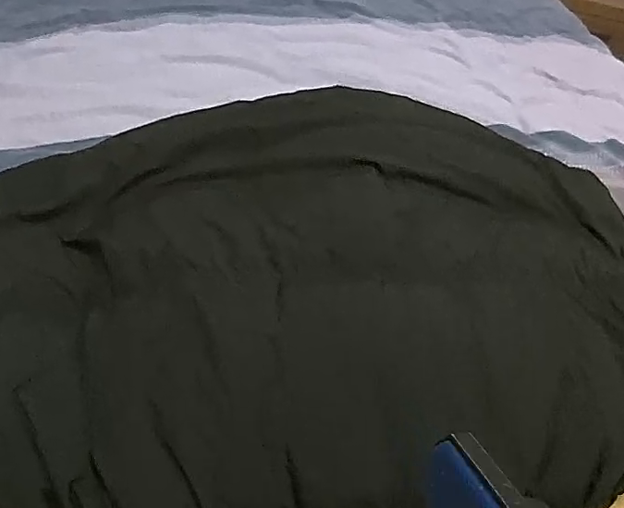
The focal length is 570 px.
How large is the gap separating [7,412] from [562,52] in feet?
3.332

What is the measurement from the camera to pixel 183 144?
16.51 inches

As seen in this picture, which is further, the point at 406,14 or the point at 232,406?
the point at 406,14

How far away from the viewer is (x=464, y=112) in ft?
2.395

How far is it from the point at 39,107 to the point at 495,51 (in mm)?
713

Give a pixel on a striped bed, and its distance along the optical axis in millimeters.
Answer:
(138,82), 716 millimeters

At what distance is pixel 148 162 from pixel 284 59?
1.407 feet

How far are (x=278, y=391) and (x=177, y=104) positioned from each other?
49.2 cm

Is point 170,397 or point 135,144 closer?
point 170,397

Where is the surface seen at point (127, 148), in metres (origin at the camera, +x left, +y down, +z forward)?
(0.143, -0.084, 0.426)

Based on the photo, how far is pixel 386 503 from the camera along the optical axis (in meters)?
0.291

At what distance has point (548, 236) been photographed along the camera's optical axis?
421 millimetres

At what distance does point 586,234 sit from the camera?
45.8 centimetres

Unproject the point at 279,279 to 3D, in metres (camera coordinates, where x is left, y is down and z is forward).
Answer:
(0.019, 0.015, 0.340)

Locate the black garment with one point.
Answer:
(304, 323)

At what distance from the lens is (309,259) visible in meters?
0.354

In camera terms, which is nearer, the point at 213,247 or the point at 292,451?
the point at 292,451

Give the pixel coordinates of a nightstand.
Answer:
(605, 13)

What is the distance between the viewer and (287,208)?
378 mm

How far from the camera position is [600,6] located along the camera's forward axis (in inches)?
55.81
